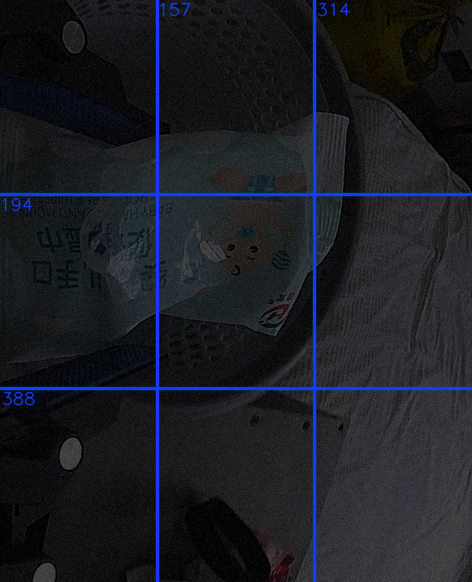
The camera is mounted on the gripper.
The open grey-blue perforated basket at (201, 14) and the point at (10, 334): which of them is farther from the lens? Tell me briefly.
Probably the open grey-blue perforated basket at (201, 14).
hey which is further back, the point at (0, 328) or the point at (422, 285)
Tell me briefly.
I'd go with the point at (422, 285).
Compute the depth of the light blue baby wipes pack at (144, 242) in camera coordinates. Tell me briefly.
Looks like 4 inches.
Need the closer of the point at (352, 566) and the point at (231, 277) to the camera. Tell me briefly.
Pretty sure it's the point at (231, 277).
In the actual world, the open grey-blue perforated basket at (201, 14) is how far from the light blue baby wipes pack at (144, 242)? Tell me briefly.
That's roughly 9 inches.
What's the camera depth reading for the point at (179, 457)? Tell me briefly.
10 inches or so.
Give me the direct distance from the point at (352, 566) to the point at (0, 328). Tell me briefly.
They're about 28 inches apart.
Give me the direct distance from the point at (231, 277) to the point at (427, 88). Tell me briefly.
It comes to 69 inches.
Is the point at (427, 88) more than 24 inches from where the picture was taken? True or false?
True
